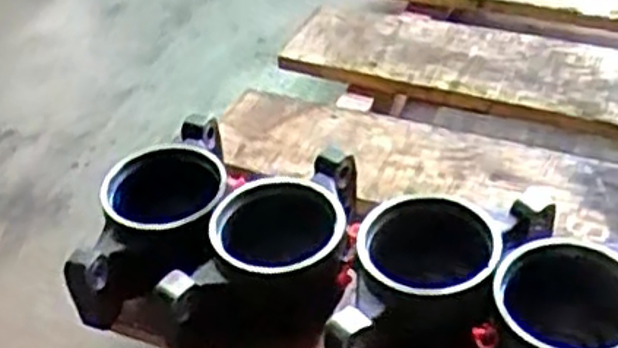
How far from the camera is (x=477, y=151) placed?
962 millimetres

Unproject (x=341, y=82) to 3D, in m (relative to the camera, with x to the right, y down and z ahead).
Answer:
(0.040, -0.113, 1.108)

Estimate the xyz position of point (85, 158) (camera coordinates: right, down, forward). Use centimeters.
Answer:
(-30.5, -2.1, 120.5)

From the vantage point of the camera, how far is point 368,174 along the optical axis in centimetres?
92.7

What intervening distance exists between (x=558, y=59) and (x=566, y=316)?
18.86 inches

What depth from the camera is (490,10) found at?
1223 millimetres

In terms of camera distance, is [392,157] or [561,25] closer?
[392,157]

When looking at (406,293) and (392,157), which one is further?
(392,157)

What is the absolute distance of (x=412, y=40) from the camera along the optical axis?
3.722 feet

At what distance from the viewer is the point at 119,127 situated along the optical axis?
130.7 cm

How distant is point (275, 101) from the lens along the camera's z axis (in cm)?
101.7

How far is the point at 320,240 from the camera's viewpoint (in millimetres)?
730

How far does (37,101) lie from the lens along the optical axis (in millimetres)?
1293

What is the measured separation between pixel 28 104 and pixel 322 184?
67.2 centimetres

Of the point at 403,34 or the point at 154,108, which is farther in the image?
the point at 154,108

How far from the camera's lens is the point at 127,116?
1.327 metres

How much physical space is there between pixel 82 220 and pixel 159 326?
365 mm

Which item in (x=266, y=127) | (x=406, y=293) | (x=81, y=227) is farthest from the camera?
(x=81, y=227)

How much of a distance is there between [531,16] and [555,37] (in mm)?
51

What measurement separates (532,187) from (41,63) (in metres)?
0.798

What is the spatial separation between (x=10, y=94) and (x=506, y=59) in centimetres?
73.9

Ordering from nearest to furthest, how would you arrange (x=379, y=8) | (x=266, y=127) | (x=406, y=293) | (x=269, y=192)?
1. (x=406, y=293)
2. (x=269, y=192)
3. (x=266, y=127)
4. (x=379, y=8)

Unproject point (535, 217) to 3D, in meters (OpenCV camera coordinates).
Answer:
(0.192, 0.037, 0.762)
